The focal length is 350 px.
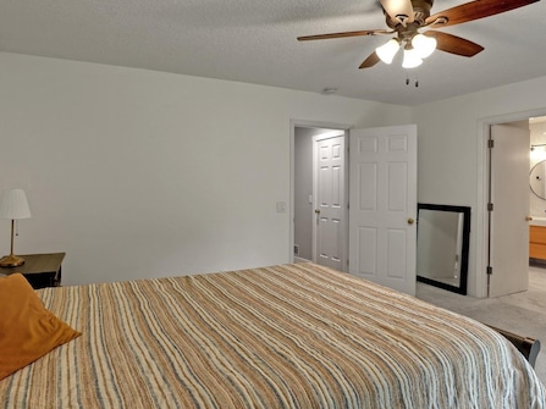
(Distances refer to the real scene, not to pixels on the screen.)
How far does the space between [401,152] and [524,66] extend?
1.44m

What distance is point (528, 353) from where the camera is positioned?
5.16 feet

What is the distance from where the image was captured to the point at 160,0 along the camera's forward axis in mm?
2106

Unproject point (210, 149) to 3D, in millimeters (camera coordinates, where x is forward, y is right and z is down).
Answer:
(3730, -657, -588)

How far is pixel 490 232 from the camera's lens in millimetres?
4188

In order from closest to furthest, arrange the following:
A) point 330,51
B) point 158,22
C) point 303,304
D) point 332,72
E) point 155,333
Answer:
point 155,333
point 303,304
point 158,22
point 330,51
point 332,72

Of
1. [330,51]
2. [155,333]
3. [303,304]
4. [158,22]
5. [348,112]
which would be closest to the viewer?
[155,333]

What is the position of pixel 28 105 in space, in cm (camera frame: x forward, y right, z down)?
(302, -210, -86)

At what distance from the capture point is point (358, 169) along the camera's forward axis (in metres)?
4.52

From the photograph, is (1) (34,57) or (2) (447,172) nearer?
(1) (34,57)

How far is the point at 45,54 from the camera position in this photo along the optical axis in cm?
298

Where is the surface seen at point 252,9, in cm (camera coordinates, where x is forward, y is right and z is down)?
(219, -13, -125)

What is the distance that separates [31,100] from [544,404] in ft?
12.8

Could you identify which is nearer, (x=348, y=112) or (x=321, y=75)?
(x=321, y=75)

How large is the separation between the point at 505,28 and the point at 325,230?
3.39 m

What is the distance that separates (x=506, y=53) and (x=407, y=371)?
114 inches

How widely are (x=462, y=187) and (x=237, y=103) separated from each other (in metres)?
2.90

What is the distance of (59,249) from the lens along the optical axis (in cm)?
319

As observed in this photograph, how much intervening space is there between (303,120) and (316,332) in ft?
10.3

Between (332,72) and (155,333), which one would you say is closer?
(155,333)

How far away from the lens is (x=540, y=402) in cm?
144

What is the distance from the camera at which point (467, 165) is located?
14.0ft

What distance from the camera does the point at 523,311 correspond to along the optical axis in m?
3.79
